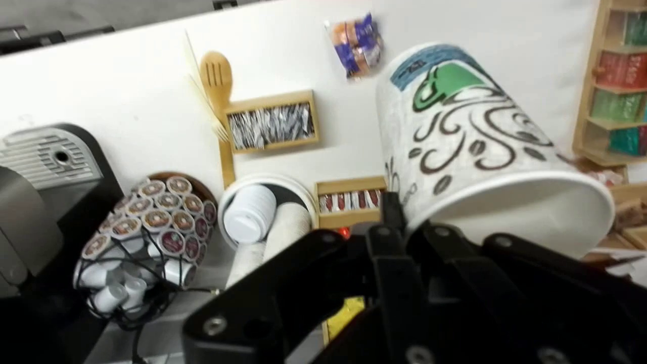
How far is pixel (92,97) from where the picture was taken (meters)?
That's 0.728 m.
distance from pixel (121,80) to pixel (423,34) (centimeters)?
About 58.8 cm apart.
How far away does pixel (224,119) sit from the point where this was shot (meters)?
I'd say 0.711 m.
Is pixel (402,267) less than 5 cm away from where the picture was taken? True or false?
False
